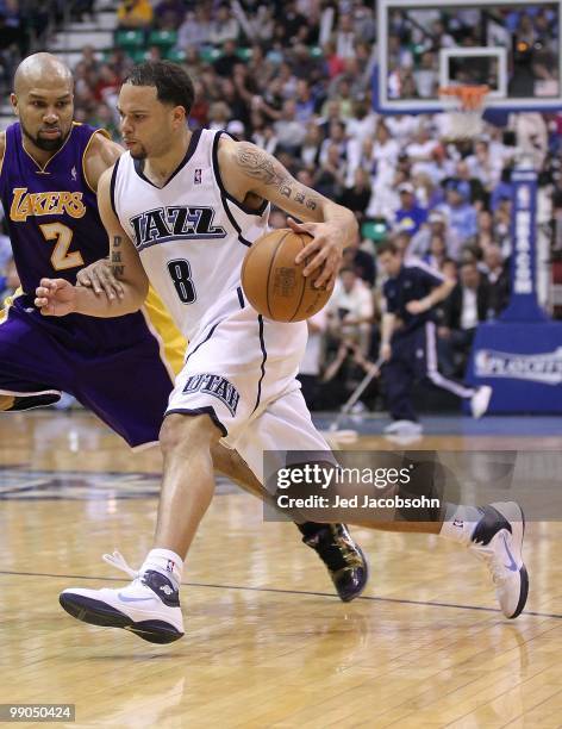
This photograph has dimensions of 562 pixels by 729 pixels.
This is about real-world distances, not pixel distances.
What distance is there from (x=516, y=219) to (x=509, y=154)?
2.34 meters

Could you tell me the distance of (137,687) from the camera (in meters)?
3.68

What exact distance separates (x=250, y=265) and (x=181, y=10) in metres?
16.8

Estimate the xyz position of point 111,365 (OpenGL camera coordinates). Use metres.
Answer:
(-0.67, 0.00, -5.38)

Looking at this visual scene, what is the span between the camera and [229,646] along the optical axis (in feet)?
13.9

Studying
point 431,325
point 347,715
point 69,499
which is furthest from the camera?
point 431,325

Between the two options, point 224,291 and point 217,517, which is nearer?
point 224,291

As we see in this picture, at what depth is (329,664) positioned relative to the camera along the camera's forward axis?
3998 mm

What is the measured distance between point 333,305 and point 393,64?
2.52m

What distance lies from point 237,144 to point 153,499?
354cm

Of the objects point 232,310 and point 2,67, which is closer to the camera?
point 232,310

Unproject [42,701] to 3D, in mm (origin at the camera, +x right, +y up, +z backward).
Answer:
(-618, -870, -3545)

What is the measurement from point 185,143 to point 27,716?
207 cm

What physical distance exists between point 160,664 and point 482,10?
34.5ft

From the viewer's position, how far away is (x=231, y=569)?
18.4ft

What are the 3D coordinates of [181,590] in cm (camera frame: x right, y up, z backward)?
(-38, -85, -518)

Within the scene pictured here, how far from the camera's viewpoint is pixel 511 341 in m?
13.6

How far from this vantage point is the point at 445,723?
333 centimetres

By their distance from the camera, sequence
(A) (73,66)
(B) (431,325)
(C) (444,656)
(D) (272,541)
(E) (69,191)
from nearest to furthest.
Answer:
(C) (444,656), (E) (69,191), (D) (272,541), (B) (431,325), (A) (73,66)

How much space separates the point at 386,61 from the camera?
13.4m

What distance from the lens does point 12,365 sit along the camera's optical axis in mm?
5359

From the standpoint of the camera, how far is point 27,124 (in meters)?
5.30

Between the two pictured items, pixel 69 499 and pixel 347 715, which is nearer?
pixel 347 715
